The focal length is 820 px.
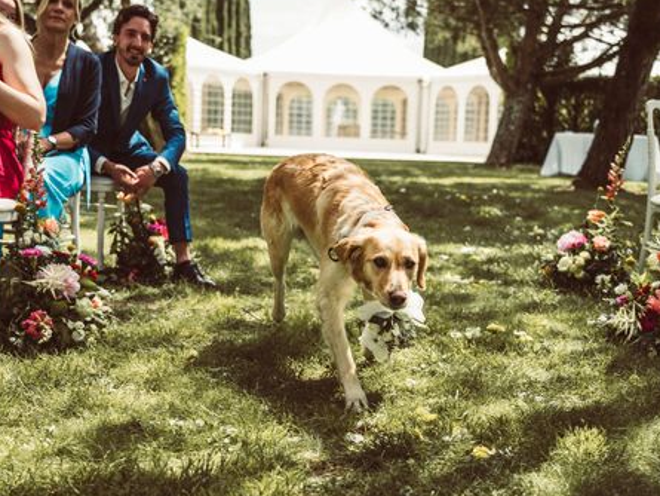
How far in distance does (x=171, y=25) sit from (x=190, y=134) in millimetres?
6068

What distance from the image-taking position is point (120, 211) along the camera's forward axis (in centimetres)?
580

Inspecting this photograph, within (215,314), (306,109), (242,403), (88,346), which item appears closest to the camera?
(242,403)

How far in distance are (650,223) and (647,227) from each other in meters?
0.04

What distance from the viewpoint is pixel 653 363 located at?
12.8 ft

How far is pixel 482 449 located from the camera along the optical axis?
9.28 ft

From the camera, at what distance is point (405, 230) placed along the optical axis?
358 centimetres

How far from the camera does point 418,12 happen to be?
19.9 m

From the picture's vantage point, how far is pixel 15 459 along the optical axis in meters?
2.70

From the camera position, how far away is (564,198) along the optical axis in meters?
11.6

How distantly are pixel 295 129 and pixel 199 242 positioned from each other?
28360 millimetres

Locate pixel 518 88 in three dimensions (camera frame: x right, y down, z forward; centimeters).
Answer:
(434, -367, 1903)

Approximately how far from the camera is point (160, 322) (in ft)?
14.8

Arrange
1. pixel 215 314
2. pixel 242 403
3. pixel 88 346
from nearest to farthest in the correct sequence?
pixel 242 403 < pixel 88 346 < pixel 215 314

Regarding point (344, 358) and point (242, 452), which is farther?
point (344, 358)

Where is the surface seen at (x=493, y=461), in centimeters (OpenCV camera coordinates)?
(55, 72, 277)

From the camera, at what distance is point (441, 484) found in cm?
260

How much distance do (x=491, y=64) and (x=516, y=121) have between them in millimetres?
1471

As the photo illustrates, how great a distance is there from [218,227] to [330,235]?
4189 mm

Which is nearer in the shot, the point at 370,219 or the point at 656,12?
the point at 370,219

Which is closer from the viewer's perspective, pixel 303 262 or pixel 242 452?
pixel 242 452

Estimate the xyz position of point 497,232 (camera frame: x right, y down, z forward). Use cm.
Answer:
(168, -16, 825)

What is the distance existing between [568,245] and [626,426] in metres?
2.60
